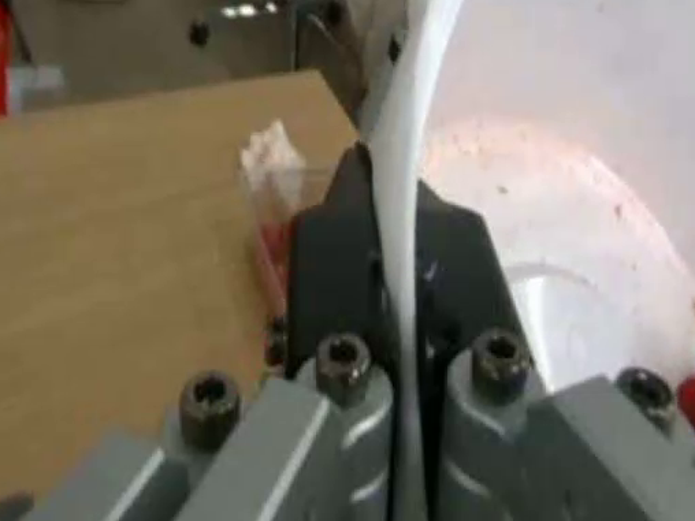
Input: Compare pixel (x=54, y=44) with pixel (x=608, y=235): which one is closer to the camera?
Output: The nearer one is pixel (x=608, y=235).
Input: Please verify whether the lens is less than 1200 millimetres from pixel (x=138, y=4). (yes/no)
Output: no
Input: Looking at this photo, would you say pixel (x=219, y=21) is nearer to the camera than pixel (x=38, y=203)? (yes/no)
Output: no
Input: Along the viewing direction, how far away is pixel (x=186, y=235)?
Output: 578 millimetres from the camera.
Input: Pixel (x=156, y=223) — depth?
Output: I'd say 573 millimetres.
